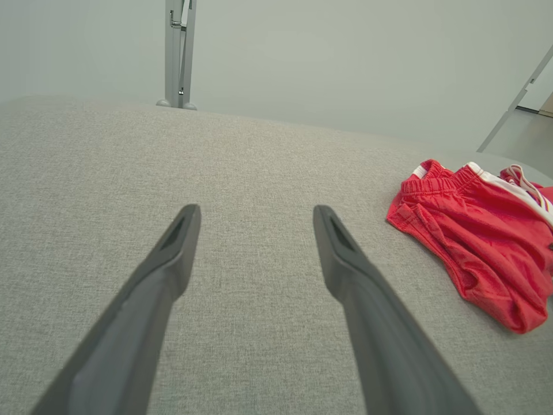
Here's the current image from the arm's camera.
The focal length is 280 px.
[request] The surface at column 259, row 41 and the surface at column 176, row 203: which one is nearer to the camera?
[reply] the surface at column 176, row 203
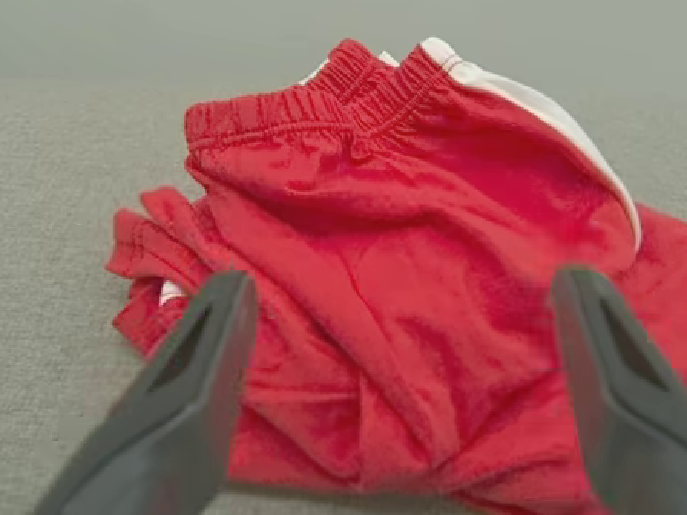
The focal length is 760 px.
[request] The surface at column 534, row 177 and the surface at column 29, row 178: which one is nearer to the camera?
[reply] the surface at column 534, row 177
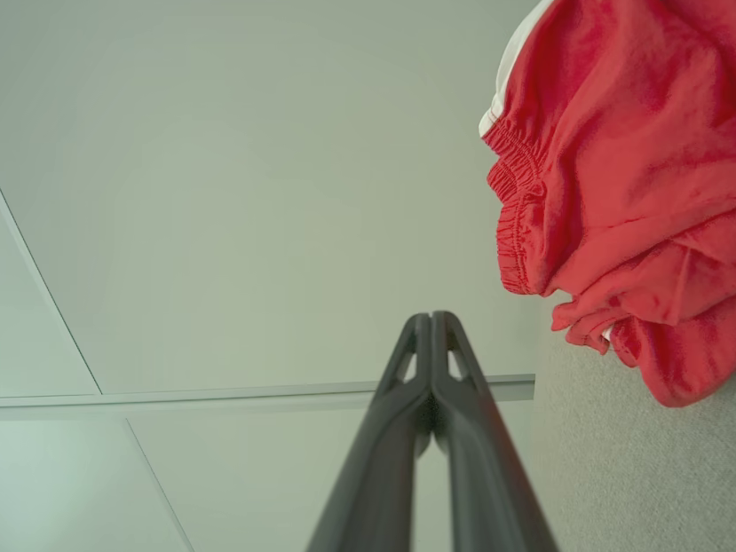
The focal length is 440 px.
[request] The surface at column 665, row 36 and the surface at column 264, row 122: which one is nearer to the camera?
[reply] the surface at column 665, row 36
